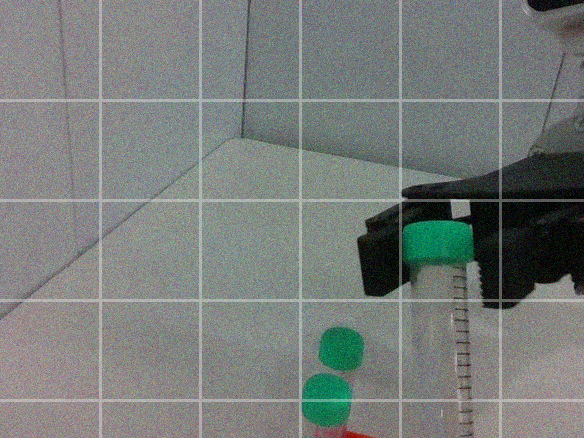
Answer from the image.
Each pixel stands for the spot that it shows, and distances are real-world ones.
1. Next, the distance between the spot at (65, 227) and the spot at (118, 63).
5.8in
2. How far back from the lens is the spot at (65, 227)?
20.7in
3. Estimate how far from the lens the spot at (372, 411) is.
16.7in
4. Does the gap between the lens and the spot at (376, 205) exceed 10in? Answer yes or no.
Yes
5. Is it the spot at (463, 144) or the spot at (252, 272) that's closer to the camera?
The spot at (252, 272)
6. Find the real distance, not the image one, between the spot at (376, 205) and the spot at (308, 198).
3.0in
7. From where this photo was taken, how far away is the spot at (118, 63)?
21.5in
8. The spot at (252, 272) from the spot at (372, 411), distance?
7.2in
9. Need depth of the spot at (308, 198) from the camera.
28.1in
